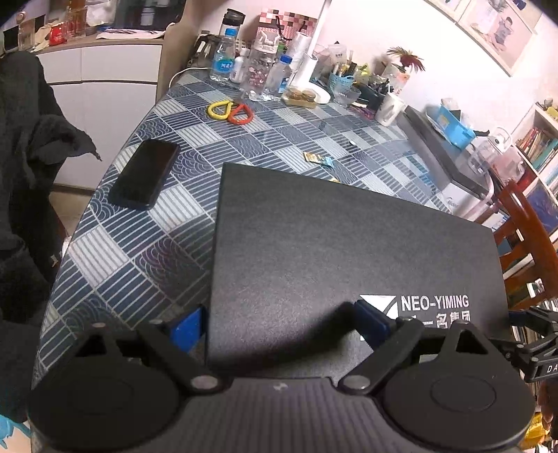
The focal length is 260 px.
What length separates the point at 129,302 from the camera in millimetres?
264

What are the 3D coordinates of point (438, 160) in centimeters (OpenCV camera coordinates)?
(63.1, -33.3, 85.1)

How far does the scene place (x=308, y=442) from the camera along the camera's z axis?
40 mm

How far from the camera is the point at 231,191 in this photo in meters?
0.150

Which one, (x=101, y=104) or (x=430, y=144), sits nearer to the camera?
(x=101, y=104)

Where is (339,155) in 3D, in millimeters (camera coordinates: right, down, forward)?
(143, -215, 592)

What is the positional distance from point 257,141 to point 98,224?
1.158 feet

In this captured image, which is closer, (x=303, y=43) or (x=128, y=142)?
(x=128, y=142)

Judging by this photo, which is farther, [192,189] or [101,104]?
[101,104]

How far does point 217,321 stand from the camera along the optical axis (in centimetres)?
12.2

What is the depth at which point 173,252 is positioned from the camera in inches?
12.59

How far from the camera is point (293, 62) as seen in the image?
63.0 cm

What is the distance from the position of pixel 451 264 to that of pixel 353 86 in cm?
88.1

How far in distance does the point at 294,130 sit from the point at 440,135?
31.07 inches

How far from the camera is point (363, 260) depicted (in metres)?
0.158

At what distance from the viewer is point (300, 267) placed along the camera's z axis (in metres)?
0.144

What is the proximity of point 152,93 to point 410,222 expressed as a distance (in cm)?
85.6

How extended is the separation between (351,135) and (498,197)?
59.9 centimetres

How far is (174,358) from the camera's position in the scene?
0.226 feet

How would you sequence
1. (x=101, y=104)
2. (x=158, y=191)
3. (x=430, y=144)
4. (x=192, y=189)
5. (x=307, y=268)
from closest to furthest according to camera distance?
(x=307, y=268) → (x=158, y=191) → (x=192, y=189) → (x=101, y=104) → (x=430, y=144)

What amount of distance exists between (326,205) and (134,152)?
0.375 metres

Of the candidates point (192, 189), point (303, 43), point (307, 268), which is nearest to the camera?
point (307, 268)

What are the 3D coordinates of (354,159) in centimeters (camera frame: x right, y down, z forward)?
(18.8, -21.3, 60.9)
